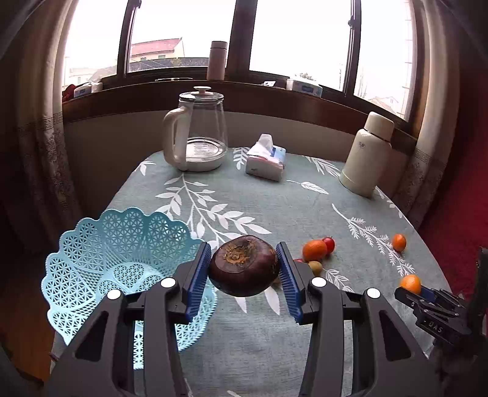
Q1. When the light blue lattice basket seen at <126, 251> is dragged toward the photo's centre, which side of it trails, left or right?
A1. left

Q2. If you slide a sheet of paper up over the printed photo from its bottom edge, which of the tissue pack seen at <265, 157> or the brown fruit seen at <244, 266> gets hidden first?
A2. the brown fruit

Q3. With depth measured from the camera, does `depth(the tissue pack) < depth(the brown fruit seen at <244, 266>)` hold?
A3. no

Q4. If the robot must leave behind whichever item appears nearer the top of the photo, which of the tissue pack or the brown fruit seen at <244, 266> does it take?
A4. the brown fruit

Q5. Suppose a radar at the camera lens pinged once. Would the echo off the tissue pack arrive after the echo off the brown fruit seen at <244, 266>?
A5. yes

